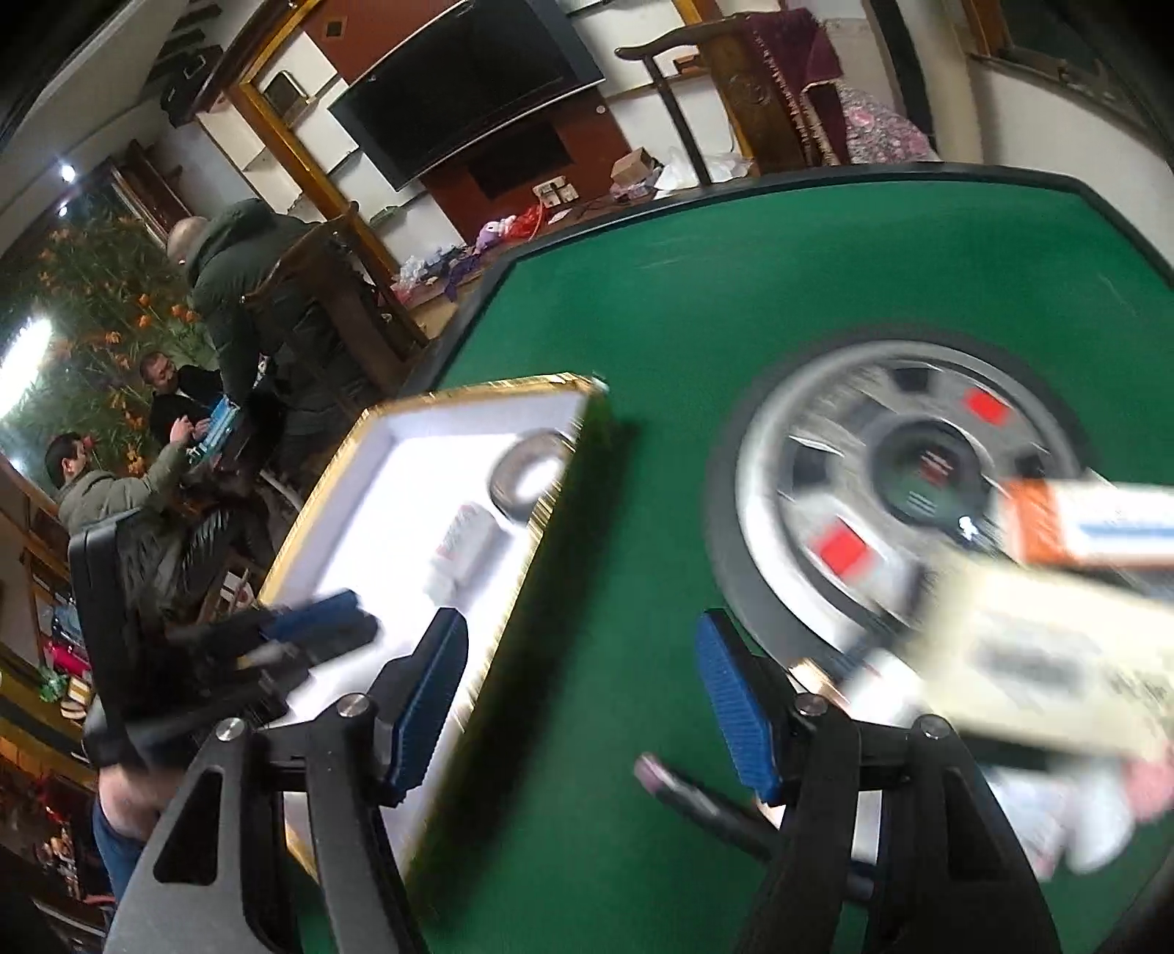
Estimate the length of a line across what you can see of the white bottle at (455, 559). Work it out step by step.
True size ≈ 5.9 cm
Opposite edges: (433, 599), (485, 509)
Apparent size = sqrt((485 - 433)^2 + (599 - 509)^2) = 104 px
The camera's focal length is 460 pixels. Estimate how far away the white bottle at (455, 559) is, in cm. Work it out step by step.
Depth = focal length * true size / apparent size = 460 * 5.9 / 104 = 26.1 cm
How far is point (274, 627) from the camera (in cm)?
20.3
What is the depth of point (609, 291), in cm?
39.5
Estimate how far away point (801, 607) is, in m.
0.173
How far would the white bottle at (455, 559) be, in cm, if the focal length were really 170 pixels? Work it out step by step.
Depth = focal length * true size / apparent size = 170 * 5.9 / 104 = 9.6 cm
